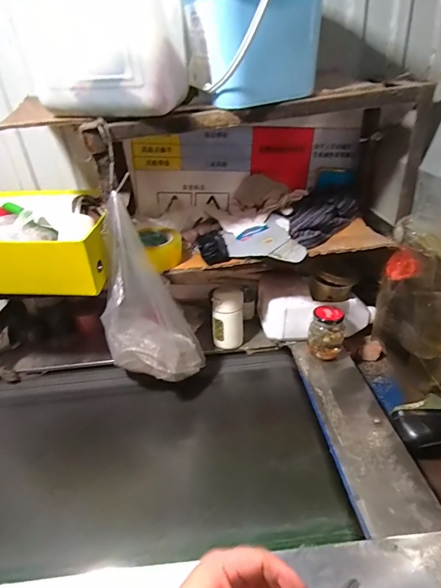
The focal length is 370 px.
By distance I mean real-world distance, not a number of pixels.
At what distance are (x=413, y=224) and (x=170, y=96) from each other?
52.6 cm

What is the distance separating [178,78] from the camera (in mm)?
612

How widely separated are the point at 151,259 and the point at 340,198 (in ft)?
1.522

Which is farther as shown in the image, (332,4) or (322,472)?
(332,4)

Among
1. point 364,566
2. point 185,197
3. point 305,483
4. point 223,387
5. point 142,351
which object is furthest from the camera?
point 185,197

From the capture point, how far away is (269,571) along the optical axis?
1.042ft

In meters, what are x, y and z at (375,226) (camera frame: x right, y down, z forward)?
(0.418, -0.182, 0.976)

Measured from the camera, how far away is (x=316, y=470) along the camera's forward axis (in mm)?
654

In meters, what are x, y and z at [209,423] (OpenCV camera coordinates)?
(-0.024, 0.277, 0.777)

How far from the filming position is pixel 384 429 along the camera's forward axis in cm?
70.4

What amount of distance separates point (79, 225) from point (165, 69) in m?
0.380

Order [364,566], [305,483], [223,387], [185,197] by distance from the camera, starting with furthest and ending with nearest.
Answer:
[185,197]
[223,387]
[305,483]
[364,566]

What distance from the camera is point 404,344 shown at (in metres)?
0.842

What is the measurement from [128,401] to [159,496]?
0.795 feet

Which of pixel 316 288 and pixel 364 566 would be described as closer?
pixel 364 566

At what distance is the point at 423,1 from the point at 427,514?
1019 millimetres

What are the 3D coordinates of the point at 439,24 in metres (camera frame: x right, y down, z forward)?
(0.494, -0.609, 0.824)

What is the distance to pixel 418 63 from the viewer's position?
853mm

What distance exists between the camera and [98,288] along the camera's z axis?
722 millimetres

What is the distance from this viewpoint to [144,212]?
98.1cm

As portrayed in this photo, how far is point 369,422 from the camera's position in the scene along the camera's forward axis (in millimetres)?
715

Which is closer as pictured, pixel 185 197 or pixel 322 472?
pixel 322 472

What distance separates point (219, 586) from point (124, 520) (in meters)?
0.399
